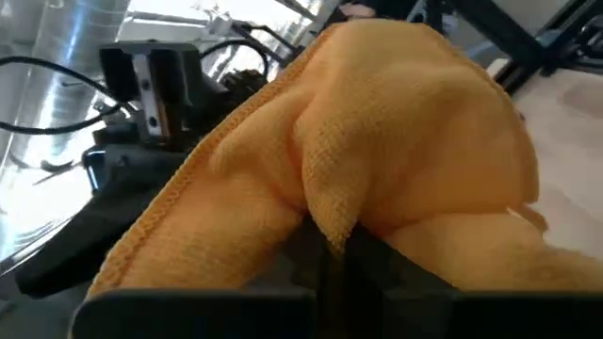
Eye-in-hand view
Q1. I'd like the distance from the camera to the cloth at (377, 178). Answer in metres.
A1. 0.090 meters

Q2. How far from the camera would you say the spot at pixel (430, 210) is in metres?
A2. 0.095 meters

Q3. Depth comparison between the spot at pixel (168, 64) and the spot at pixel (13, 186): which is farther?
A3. the spot at pixel (13, 186)

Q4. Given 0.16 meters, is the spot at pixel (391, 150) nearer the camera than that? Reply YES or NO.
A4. YES

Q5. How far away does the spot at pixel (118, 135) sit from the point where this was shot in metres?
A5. 0.203 meters

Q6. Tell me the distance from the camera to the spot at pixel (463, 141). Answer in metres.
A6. 0.094 meters

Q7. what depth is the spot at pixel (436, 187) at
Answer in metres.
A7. 0.094 meters

